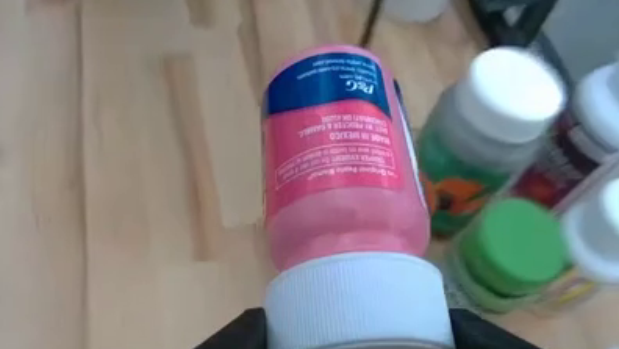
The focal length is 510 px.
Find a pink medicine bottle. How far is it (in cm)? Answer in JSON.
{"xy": [355, 305], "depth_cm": 8.8}
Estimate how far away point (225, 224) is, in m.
0.369
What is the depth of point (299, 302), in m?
0.092
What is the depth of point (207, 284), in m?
0.346
